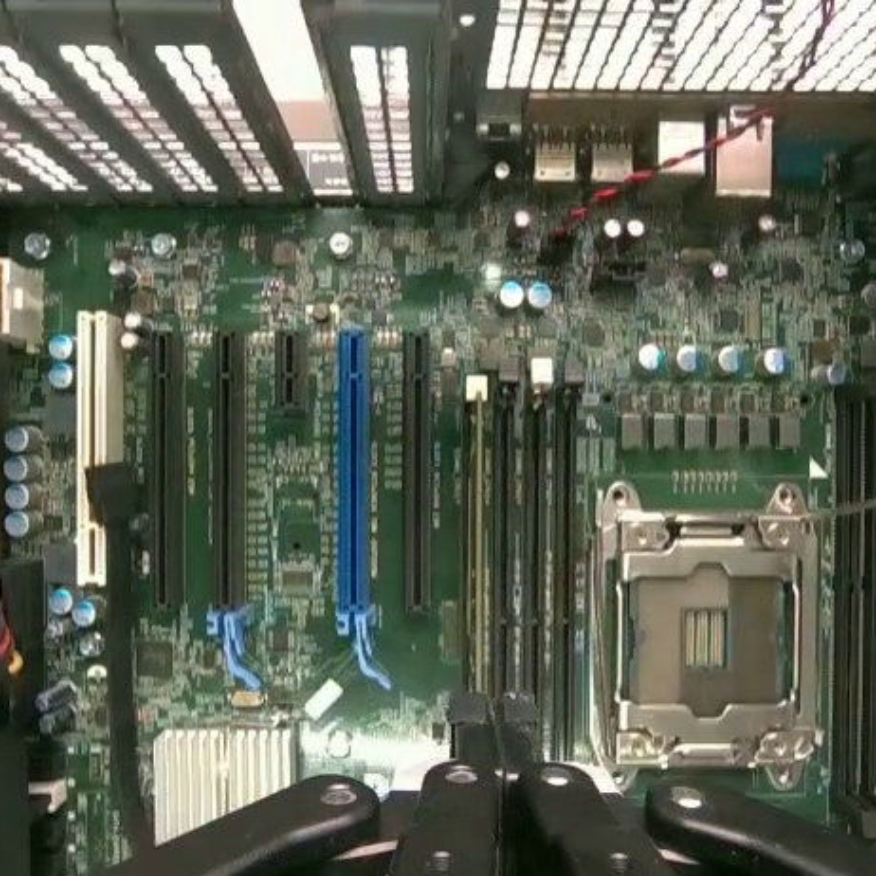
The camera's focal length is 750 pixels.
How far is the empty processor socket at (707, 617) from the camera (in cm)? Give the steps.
Actual span ~ 8.3 cm
Endpoints: (706, 764), (709, 512)
Span in the image = sqrt((709 - 706)**2 + (764 - 512)**2) = 252 px
Distance from the camera = focal length * actual span / span in the image = 750 * 8.3 / 252 = 24.7 cm
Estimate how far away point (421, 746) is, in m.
0.248
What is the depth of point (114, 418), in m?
0.238
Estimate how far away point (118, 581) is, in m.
0.235
